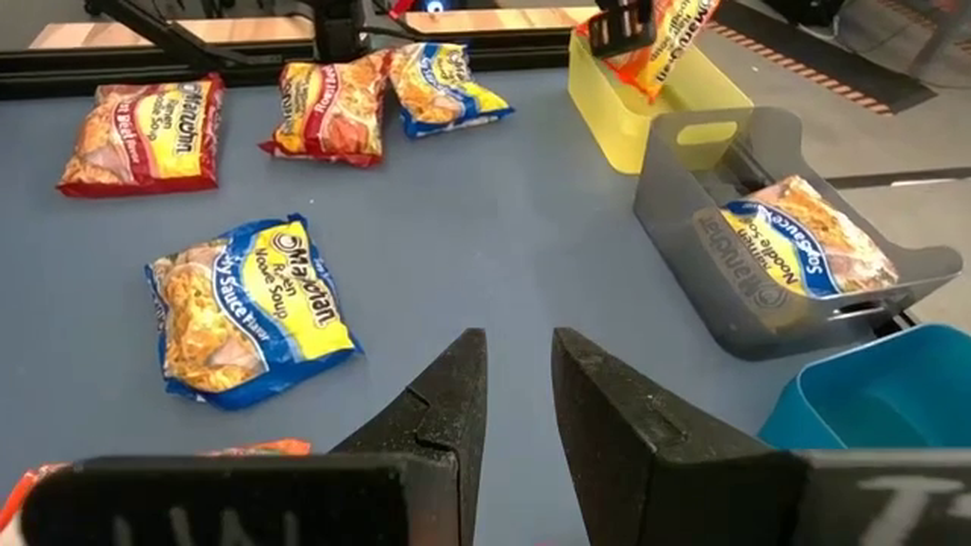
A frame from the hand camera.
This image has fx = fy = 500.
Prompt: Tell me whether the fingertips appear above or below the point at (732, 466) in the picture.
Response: above

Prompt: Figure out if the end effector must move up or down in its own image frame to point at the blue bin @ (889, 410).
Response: down

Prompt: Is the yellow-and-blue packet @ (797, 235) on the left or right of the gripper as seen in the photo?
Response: right

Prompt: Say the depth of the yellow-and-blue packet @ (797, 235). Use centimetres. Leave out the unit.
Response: 35.4

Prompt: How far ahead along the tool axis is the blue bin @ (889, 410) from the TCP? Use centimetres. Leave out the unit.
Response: 17.2

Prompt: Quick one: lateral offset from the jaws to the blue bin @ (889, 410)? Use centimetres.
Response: right 25.6

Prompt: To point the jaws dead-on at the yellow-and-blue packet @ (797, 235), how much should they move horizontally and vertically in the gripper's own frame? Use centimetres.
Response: right 21.7 / down 4.6

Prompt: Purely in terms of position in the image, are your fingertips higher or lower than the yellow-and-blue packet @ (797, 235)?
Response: lower

